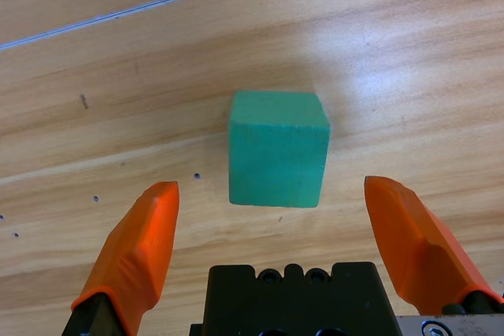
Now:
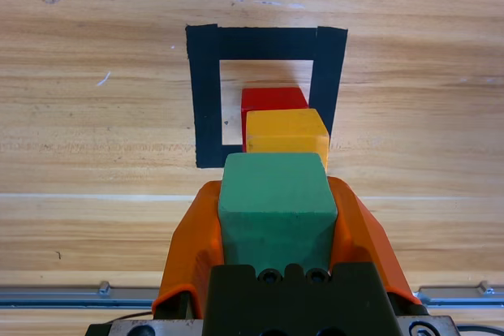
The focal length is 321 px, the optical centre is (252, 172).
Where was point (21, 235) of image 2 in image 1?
out of view
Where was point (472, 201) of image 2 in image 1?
out of view
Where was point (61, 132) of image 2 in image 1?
hidden
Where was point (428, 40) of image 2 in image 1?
out of view
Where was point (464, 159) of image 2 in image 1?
out of view
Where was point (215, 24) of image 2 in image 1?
out of view
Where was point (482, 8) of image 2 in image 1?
out of view
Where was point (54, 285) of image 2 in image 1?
out of view
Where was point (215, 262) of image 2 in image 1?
on the gripper
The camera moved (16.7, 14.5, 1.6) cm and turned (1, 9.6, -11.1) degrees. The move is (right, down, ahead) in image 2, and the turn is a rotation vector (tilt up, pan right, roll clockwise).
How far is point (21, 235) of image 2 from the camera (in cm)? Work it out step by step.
Match in image 1: out of view, so can't triangulate
Depth ≈ 28.6 cm
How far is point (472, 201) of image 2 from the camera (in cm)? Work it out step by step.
Match in image 1: out of view, so can't triangulate
Depth ≈ 27.5 cm
